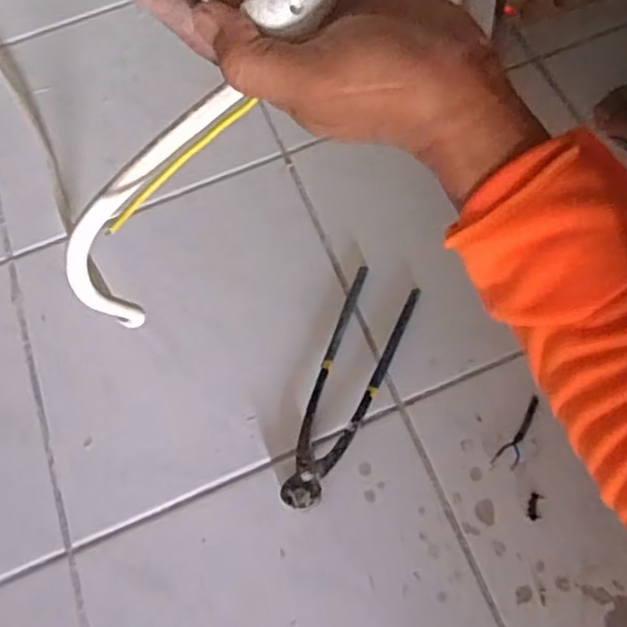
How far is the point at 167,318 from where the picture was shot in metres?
0.69

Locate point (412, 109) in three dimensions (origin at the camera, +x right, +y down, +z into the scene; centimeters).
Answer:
(3.9, -7.9, 25.9)

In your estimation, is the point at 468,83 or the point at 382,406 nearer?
the point at 468,83

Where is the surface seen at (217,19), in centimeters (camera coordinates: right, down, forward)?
(-3.6, -11.5, 26.5)

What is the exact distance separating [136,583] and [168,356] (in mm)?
196

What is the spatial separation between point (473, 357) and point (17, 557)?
1.394 feet

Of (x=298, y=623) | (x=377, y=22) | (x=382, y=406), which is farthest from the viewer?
(x=382, y=406)

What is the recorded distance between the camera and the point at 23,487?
2.108ft

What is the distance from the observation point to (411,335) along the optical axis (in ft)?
2.11

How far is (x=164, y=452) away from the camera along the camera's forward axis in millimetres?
640

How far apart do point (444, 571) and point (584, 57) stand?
573mm

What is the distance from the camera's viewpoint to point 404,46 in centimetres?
25.0

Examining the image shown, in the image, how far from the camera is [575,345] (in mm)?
276

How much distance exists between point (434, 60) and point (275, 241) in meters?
0.46

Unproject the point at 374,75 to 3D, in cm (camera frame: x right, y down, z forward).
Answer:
(2.3, -8.9, 24.9)

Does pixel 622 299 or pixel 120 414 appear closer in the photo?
pixel 622 299

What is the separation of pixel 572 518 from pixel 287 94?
0.45m

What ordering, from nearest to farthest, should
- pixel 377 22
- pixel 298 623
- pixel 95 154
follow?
1. pixel 377 22
2. pixel 298 623
3. pixel 95 154

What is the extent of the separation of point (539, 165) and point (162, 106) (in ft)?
2.00

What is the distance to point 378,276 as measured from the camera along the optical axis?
0.66m

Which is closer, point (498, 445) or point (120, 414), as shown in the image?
point (498, 445)

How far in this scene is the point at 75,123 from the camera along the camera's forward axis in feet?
2.62

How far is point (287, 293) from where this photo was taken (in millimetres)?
685
